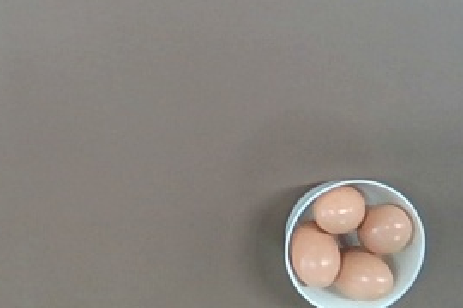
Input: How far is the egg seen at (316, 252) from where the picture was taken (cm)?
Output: About 55.1cm.
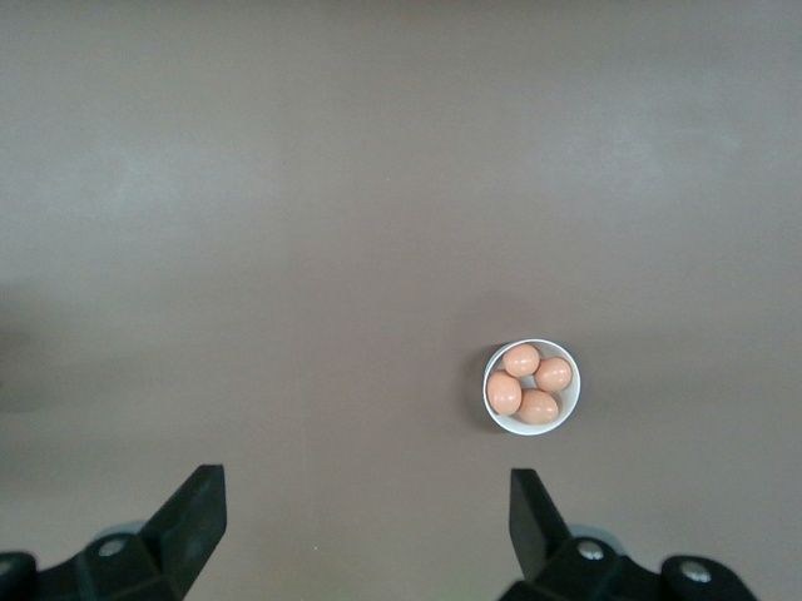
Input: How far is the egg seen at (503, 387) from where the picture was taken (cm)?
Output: About 57.6cm.
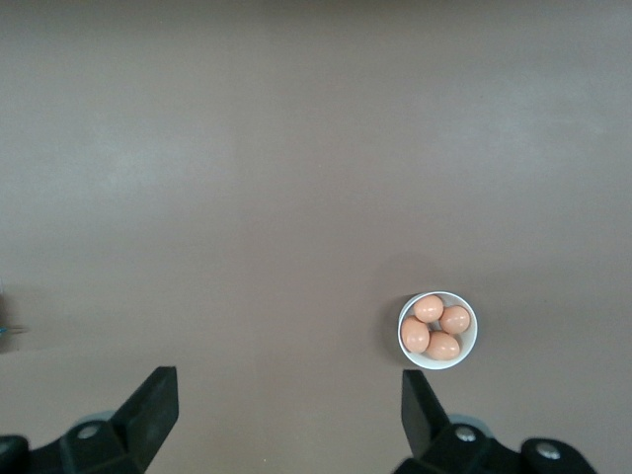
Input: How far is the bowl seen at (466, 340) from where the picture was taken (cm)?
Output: About 57.0cm.
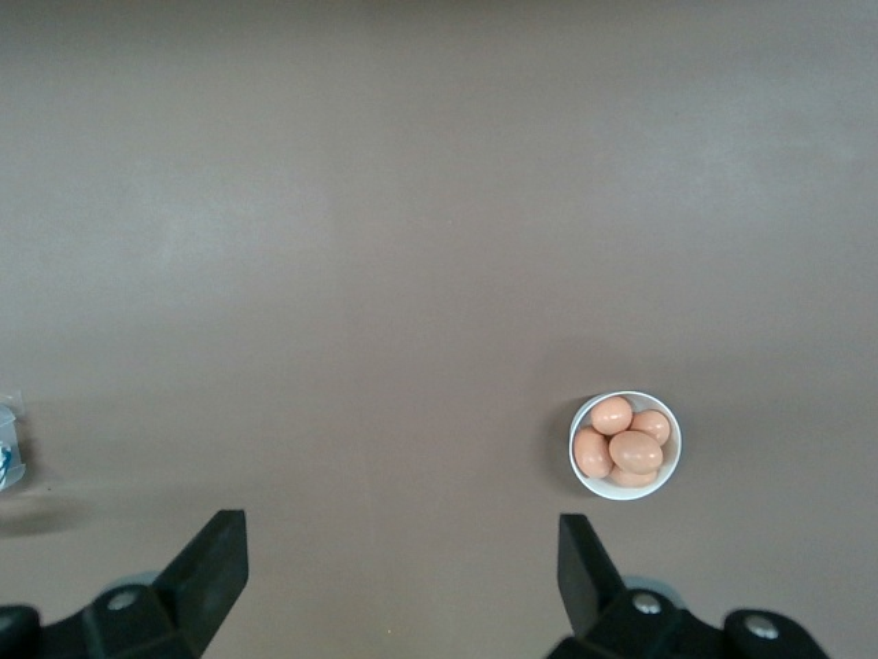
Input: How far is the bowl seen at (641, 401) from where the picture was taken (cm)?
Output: About 57.3cm.
